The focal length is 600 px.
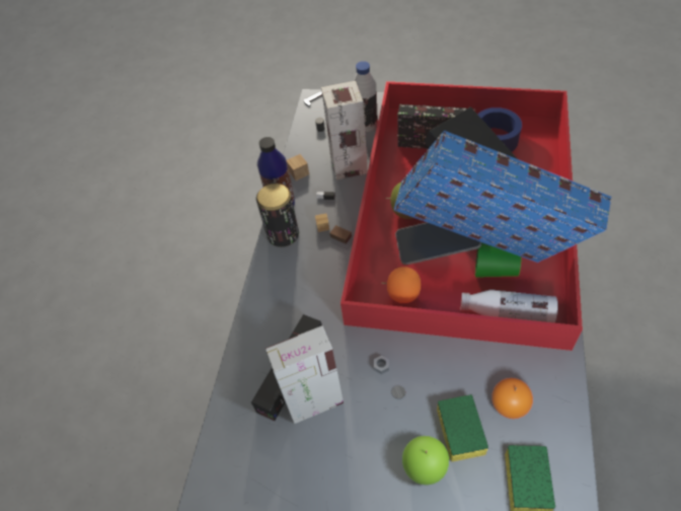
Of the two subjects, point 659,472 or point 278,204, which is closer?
point 278,204

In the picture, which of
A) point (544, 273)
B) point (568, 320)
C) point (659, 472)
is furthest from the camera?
point (659, 472)

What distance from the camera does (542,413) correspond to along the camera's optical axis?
96.0 cm

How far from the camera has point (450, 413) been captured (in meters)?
0.937

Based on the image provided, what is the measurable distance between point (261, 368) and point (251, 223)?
109.1 centimetres

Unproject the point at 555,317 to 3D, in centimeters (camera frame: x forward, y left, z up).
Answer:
(101.4, -36.8, -10.7)

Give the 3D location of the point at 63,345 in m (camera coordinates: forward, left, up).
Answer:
(1.857, 0.848, -0.274)

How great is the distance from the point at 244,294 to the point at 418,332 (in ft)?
1.105

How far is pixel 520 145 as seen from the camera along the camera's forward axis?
131.5 cm

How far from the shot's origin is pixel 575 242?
95.9 centimetres

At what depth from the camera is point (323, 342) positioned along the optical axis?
849mm

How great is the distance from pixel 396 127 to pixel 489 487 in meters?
0.812

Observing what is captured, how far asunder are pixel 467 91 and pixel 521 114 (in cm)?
13.8

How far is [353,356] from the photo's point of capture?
1.049 metres

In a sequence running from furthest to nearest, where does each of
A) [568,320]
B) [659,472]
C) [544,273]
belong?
[659,472]
[544,273]
[568,320]

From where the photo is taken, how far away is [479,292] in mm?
1101

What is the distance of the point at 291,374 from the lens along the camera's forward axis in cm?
85.3

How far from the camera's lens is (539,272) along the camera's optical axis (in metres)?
1.116

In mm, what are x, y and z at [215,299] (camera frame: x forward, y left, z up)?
(1909, 396, -140)

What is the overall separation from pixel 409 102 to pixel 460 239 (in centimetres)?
45.8

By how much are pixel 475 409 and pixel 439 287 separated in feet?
0.839
